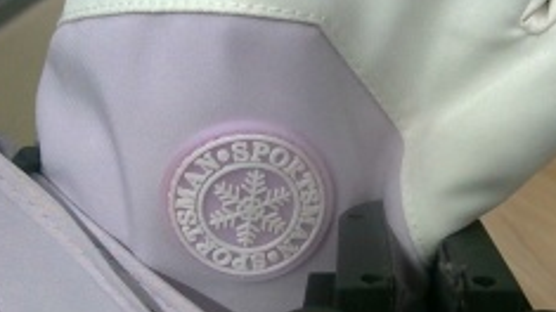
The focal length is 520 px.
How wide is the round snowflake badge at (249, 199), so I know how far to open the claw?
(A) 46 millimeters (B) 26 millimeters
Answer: B
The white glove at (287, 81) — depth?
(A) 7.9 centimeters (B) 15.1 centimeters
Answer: A
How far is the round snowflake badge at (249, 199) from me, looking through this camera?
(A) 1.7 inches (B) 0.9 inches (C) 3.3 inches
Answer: C
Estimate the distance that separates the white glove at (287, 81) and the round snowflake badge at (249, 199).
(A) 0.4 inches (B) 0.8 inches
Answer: B
